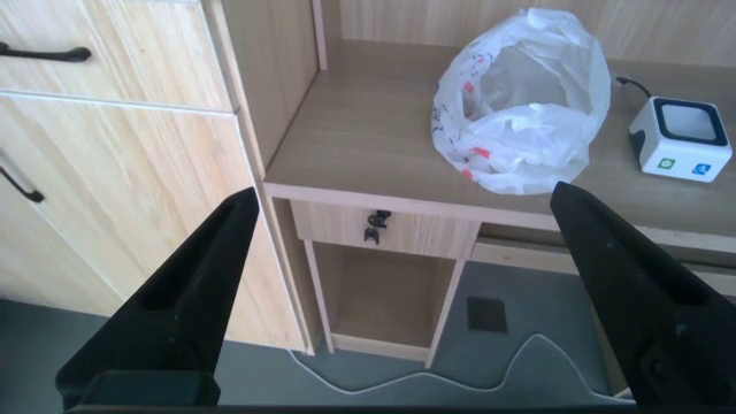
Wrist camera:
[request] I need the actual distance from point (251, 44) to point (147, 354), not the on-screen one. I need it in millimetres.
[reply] Estimated: 458 millimetres.
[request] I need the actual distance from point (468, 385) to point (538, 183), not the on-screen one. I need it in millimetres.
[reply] Estimated: 702 millimetres.
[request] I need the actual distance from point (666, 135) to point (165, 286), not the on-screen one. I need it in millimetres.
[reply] Estimated: 656 millimetres.
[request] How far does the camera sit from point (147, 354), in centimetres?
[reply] It's about 7.2 centimetres away.
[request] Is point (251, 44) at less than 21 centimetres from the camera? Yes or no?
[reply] no
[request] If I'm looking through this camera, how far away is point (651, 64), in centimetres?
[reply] Its depth is about 76.3 centimetres.
